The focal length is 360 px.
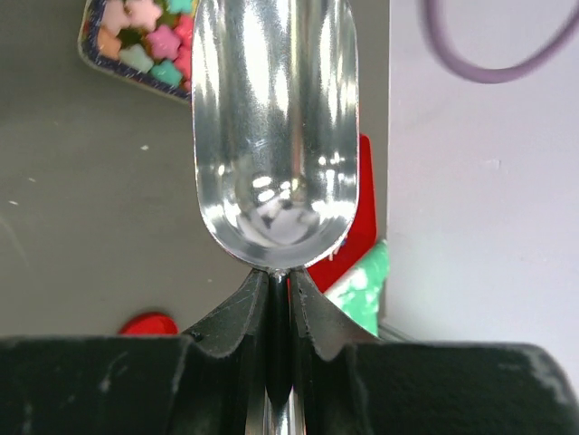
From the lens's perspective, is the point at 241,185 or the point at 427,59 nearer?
the point at 241,185

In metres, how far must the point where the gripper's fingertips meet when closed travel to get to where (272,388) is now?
0.050

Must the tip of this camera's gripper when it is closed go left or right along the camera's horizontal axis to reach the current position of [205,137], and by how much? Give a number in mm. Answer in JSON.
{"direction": "left", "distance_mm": 25}

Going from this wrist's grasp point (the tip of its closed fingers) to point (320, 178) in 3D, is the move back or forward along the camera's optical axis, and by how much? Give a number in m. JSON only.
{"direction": "back", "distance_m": 0.025}

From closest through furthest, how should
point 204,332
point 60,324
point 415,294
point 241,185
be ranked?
point 204,332, point 241,185, point 60,324, point 415,294

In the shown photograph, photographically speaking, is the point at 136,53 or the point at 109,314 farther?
the point at 109,314

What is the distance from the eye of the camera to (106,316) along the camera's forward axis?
0.335 metres

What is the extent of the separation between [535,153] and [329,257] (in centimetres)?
30.6

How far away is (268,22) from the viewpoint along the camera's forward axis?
0.114 m

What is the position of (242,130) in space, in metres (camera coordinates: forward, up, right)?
(0.121, 0.031, -0.016)

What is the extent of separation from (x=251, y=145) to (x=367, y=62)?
451mm

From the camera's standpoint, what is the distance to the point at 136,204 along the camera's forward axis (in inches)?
12.80

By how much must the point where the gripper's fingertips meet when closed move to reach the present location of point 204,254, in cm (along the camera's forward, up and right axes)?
(24.7, -1.7, -9.2)

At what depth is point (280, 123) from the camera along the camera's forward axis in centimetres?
11.9

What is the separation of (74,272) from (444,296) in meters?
0.600

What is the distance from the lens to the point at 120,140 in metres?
0.300

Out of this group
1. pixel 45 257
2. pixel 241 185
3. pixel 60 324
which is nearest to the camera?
pixel 241 185

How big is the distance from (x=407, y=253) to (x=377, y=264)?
9.0 centimetres

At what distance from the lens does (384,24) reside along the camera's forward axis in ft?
1.667

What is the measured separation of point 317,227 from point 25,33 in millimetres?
256

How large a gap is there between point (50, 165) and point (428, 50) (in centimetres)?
48.4

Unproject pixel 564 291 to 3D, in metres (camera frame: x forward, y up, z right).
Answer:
(0.500, -0.101, 0.393)

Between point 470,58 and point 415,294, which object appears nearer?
point 470,58

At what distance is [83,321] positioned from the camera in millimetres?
321

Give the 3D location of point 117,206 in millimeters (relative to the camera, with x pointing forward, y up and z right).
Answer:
(314, 13, -153)

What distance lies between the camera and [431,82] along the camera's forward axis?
512 mm

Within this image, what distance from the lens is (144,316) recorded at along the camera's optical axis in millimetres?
360
